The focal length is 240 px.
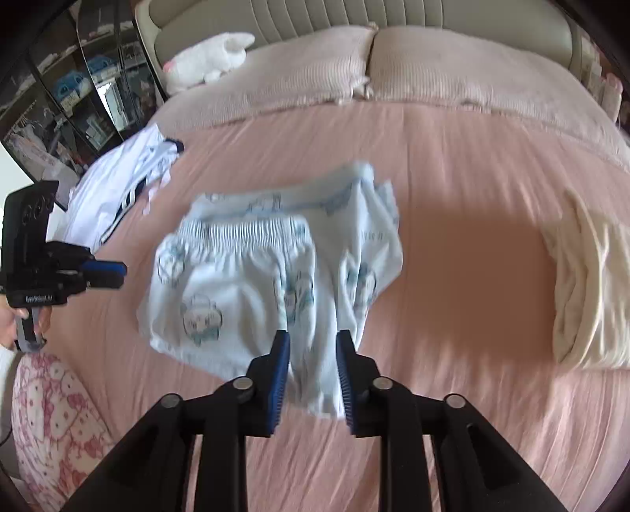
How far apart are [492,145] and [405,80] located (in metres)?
0.170

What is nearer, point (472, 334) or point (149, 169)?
point (472, 334)

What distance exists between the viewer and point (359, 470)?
12.2 centimetres

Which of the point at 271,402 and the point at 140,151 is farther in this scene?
the point at 140,151

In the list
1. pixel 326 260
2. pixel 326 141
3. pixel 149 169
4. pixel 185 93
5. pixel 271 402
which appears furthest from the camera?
pixel 185 93

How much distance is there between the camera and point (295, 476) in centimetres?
12.8

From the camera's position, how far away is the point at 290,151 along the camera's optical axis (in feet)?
0.948

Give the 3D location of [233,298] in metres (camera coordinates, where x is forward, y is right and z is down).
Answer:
(0.191, -0.066, 0.021)

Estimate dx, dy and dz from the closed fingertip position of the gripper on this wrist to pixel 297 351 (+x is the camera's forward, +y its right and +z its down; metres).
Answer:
(0.036, -0.013, 0.019)

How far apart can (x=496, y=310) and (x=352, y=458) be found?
14.8 cm

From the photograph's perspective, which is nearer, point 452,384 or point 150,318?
point 452,384

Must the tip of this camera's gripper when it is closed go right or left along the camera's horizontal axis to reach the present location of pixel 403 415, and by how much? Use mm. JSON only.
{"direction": "right", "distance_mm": 25}

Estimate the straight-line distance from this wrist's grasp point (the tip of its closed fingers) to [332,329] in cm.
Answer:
3.5

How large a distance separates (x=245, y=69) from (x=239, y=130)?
252mm

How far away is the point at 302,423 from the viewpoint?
147 mm

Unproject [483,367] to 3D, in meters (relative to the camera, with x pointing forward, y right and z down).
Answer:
(0.131, 0.118, 0.066)

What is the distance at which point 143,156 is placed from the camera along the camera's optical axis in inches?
13.51

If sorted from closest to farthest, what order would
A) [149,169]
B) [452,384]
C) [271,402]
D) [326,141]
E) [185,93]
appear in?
[271,402] → [452,384] → [326,141] → [149,169] → [185,93]

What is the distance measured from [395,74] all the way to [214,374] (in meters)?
0.465

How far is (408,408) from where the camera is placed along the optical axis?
0.061 m

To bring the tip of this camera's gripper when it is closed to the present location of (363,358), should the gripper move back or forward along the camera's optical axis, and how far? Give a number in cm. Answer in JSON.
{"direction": "back", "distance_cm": 4.0}

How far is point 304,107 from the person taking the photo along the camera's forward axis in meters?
0.342

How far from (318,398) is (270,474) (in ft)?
0.248

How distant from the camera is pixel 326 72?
302mm

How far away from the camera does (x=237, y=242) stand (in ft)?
0.676

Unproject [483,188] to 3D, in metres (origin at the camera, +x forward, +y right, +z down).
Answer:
(0.194, 0.171, -0.086)

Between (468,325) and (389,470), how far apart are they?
0.465 feet
